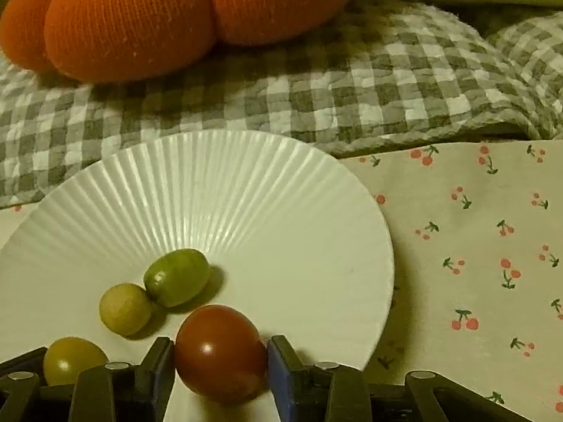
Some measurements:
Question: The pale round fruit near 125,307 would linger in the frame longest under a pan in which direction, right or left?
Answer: left

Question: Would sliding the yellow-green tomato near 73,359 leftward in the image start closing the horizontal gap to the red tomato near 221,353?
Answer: no

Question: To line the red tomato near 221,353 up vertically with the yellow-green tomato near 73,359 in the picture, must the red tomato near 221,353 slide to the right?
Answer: no

